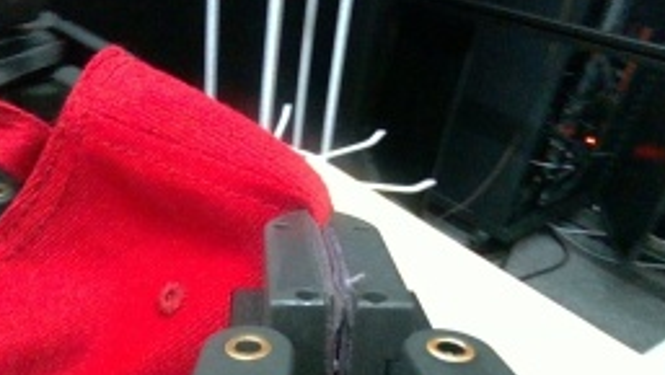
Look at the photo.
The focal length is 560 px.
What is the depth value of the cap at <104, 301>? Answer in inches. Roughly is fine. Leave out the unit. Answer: 5
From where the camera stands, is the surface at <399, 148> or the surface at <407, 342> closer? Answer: surface at <407, 342>
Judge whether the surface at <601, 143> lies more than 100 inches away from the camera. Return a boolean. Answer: false
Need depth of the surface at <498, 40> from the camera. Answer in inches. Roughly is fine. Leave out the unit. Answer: 66
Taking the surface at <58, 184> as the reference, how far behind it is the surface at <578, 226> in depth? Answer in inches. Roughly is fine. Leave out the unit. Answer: 81
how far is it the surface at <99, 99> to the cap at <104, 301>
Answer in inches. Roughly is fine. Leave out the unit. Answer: 2
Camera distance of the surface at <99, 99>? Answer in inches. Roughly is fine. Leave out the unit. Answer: 4
